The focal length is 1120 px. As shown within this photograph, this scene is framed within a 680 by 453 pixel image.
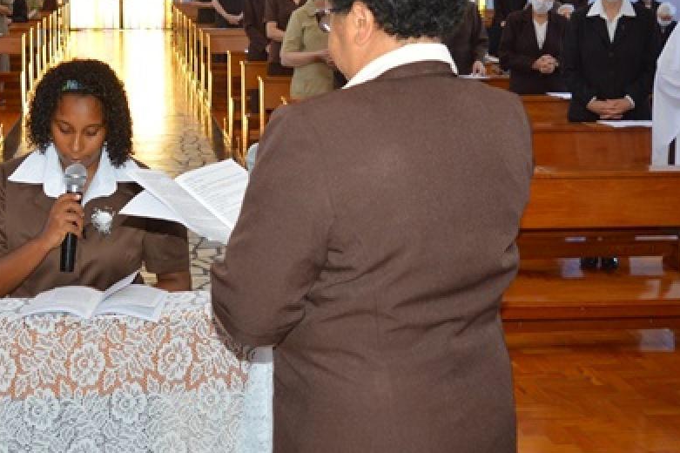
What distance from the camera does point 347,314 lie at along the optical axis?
1.40m

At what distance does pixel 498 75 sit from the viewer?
8.41 meters

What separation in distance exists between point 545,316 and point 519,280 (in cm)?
41

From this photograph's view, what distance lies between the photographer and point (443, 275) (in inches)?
55.1

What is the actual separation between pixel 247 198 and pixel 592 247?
397 cm

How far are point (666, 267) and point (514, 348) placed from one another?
4.33ft

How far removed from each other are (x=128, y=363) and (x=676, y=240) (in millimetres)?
3750

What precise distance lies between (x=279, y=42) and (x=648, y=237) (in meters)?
3.05

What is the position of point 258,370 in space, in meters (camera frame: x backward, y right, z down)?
(-2.10, -0.15, 0.27)

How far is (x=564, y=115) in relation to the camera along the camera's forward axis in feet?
20.4

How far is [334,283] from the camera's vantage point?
4.57ft

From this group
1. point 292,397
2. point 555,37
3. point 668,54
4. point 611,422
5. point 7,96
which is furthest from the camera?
point 7,96

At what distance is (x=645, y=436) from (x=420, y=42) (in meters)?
2.59

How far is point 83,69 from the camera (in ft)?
8.62

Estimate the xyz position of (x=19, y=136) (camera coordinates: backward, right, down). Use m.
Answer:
(-9.46, -2.76, -0.77)

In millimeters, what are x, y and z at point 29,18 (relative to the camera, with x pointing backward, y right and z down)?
(-15332, -4365, -2914)

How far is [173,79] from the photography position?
13.7 meters

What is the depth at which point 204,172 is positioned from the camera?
6.79 ft

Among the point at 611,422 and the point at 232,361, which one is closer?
the point at 232,361

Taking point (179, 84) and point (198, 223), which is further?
point (179, 84)

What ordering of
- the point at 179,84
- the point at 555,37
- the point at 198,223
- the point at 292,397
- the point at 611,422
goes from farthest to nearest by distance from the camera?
the point at 179,84 > the point at 555,37 > the point at 611,422 > the point at 198,223 > the point at 292,397

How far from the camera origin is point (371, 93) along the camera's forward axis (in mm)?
1357

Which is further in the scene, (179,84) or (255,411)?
(179,84)
